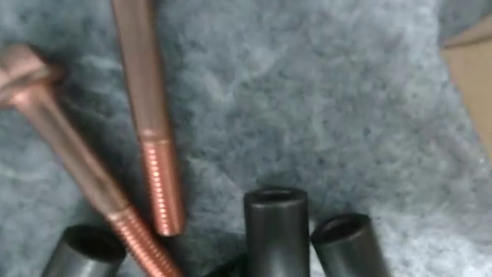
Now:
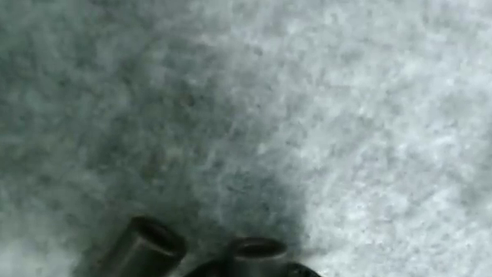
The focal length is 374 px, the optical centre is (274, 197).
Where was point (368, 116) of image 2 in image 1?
out of view
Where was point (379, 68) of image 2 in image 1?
out of view
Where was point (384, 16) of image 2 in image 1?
out of view
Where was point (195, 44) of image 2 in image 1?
out of view
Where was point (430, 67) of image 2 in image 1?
out of view
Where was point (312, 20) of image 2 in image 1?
out of view
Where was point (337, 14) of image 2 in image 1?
out of view
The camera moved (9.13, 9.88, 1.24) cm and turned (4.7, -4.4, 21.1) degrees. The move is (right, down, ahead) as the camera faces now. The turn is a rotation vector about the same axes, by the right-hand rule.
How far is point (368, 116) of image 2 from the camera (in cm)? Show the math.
Same point in image 1: out of view, so can't triangulate
Depth by eye ≈ 10.8 cm
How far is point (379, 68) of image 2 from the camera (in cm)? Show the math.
Same point in image 1: out of view, so can't triangulate
Depth by eye ≈ 10.5 cm
